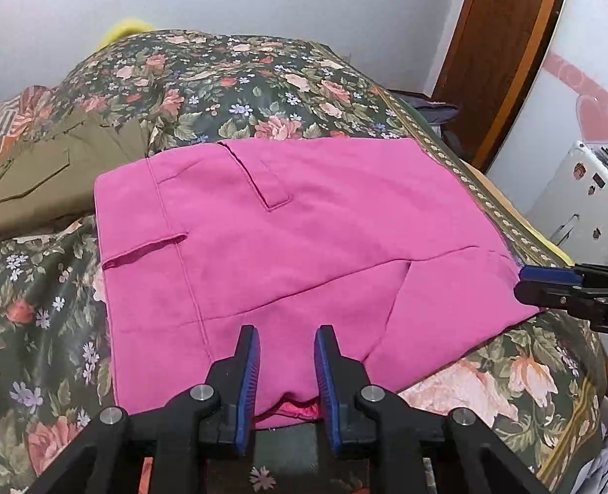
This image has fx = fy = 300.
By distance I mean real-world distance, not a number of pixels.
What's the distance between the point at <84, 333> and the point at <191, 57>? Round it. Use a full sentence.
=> A straight line from the point at <84, 333> to the point at <191, 57> would be 23 inches long.
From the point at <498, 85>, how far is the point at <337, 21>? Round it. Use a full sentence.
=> The 3D distance between the point at <498, 85> and the point at <337, 21> comes to 45 inches.
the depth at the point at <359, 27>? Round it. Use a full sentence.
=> The point at <359, 27> appears at a camera distance of 60 inches.
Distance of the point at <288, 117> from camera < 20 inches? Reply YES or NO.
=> YES
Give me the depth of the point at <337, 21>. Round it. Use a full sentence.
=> The estimated depth of the point at <337, 21> from the camera is 56 inches.
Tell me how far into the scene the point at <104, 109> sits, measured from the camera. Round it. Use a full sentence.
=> Along the camera's viewing axis, the point at <104, 109> is 15 inches out.
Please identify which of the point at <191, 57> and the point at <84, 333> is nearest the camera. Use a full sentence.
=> Comparing the point at <191, 57> and the point at <84, 333>, the smaller distance from the camera belongs to the point at <84, 333>.
